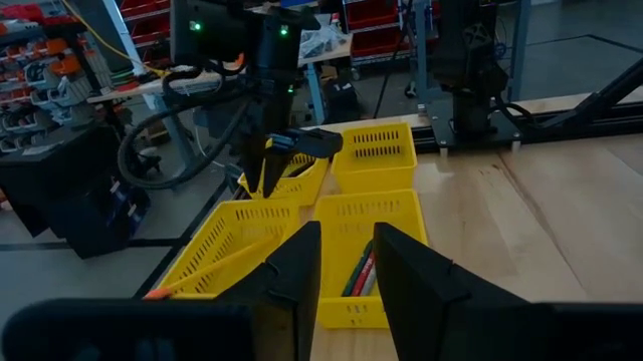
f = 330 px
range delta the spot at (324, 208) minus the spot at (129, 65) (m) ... -2.12
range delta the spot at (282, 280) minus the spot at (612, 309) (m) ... 0.03
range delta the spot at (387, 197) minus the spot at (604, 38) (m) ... -2.93
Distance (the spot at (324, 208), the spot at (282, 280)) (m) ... 0.31
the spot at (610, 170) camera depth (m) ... 0.42
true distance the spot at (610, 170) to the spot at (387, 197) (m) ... 0.30
